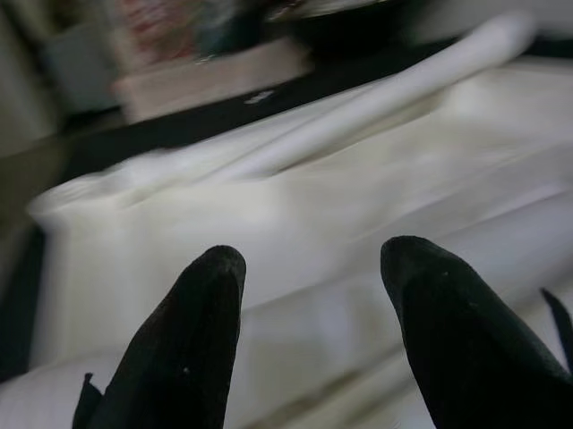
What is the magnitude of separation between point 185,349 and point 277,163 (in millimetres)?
262

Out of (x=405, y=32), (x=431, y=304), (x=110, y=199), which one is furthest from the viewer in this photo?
(x=405, y=32)

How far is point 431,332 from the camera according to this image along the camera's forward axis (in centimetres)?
7.6

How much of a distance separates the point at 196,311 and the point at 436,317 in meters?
0.048

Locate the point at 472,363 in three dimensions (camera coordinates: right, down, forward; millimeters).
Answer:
(32, 27, 64)

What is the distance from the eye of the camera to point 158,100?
39.34 inches

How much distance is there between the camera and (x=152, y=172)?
12.38 inches

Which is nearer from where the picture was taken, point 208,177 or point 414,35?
point 208,177

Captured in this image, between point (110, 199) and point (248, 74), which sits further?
point (248, 74)

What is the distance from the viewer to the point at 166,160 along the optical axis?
1.071ft

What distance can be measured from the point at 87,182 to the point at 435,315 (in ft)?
1.075

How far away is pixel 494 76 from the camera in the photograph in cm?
38.3

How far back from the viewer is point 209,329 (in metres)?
0.070

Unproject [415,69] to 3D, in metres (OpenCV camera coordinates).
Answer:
(0.131, -0.149, 0.379)

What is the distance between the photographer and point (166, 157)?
329 millimetres

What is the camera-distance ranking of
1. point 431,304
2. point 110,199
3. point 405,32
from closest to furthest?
point 431,304 → point 110,199 → point 405,32

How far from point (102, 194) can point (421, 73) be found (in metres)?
0.328

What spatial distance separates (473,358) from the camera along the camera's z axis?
0.209 feet

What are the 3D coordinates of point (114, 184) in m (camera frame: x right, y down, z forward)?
(-0.150, -0.024, 0.312)

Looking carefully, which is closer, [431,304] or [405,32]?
[431,304]

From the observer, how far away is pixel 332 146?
0.339m

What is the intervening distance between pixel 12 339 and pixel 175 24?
0.926 m

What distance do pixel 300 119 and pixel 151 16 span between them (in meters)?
0.790
